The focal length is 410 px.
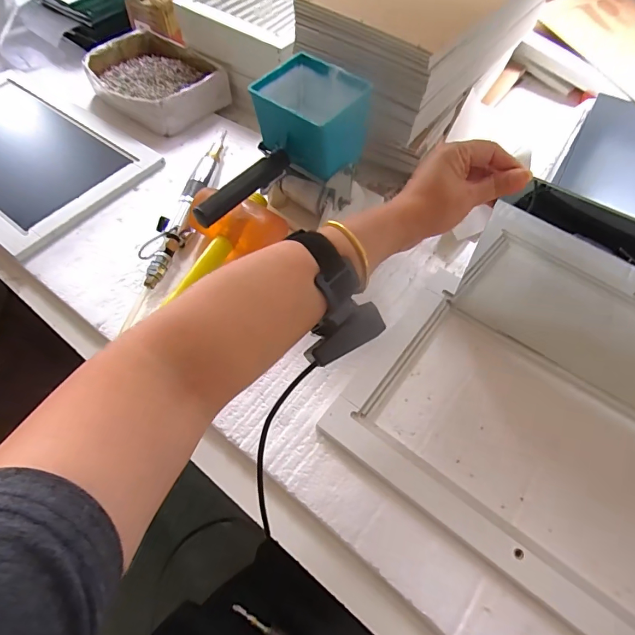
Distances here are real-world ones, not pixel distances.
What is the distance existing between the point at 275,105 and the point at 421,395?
1.149ft

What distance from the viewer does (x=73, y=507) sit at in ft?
0.556

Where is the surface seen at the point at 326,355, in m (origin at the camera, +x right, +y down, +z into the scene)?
(0.007, 0.031, 0.338)

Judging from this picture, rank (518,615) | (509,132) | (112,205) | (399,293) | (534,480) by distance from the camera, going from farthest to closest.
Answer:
(509,132) → (112,205) → (399,293) → (534,480) → (518,615)

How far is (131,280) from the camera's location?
1.778 feet

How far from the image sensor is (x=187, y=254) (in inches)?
22.31

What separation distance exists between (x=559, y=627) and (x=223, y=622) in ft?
1.087

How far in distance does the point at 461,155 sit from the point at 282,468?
1.103 feet

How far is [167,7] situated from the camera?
78.9cm

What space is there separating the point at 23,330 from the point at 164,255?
33.5 centimetres

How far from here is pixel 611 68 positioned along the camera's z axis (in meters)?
0.764

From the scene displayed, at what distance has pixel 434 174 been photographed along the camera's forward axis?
0.351 meters

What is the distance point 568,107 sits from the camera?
759 mm

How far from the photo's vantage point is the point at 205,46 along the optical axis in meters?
0.725

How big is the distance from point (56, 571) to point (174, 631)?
37.4 cm

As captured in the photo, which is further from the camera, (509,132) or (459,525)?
(509,132)

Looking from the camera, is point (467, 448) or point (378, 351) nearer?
point (467, 448)

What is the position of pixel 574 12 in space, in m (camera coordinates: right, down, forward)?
(0.505, -0.599, 0.816)

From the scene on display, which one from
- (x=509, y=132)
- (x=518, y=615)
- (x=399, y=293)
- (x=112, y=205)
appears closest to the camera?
(x=518, y=615)

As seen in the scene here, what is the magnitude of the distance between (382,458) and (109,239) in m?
0.465

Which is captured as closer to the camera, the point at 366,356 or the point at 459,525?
the point at 459,525

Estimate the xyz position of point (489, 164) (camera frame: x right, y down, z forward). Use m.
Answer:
(0.151, -0.135, 0.365)

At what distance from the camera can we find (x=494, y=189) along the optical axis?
364mm
